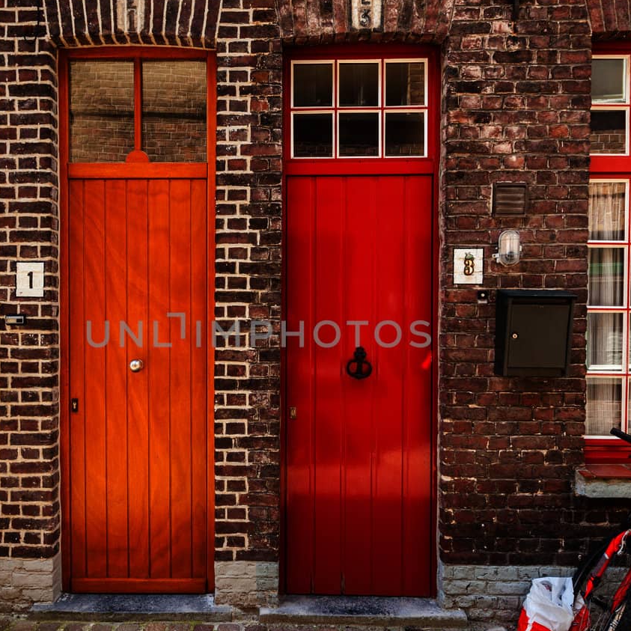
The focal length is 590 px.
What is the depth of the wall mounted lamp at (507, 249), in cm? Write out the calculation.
Endpoints: (507, 229), (507, 265)
Physical size: about 21.4 cm
Size in the image = 265 - 229 = 36 px
Depth = focal length * physical size / size in the image = 590 * 21.4 / 36 = 350.7 cm
